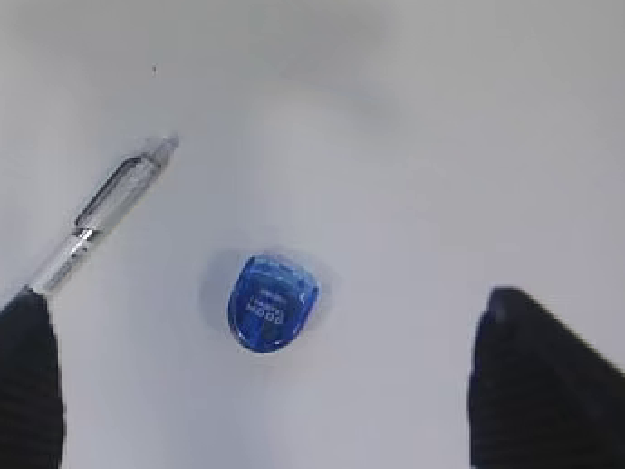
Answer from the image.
How long is a straight line from the fingertips to the blue sharpener? Reply in plain English. Answer: That's about 28.4 cm.
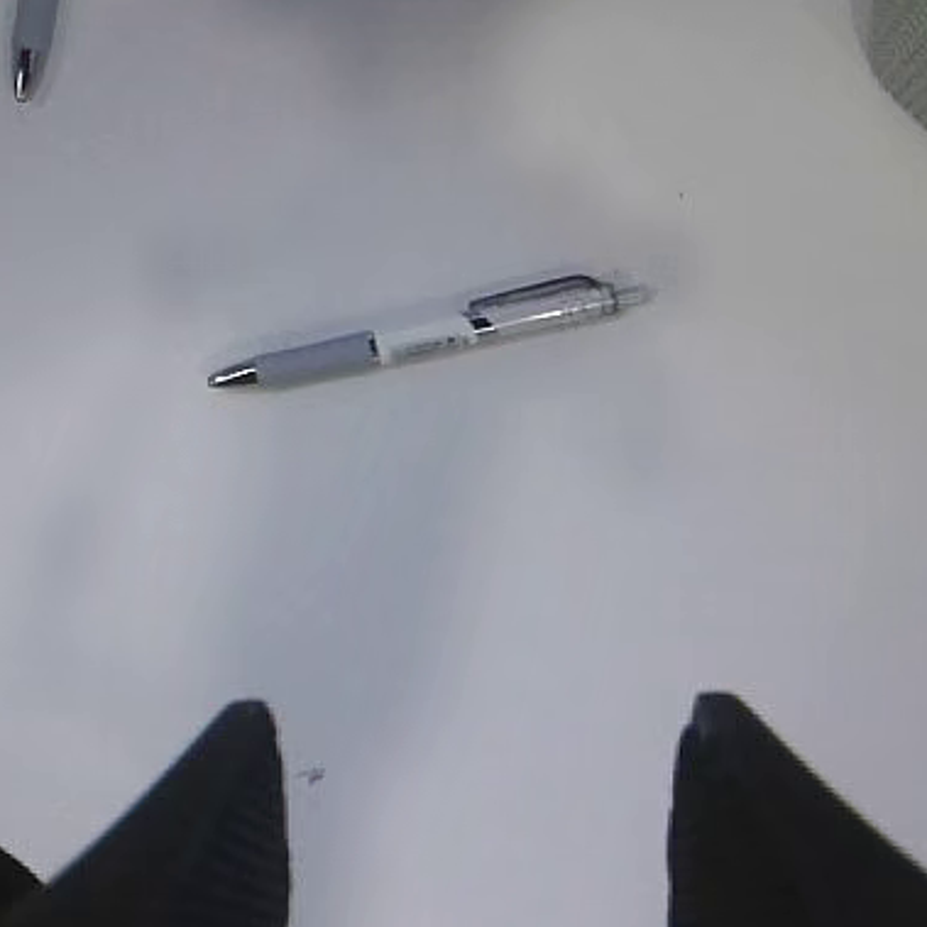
How long is a straight line from the fingertips to the grey-and-white pen near (429, 331)? Reply in plain English. Answer: That's about 28.5 cm.
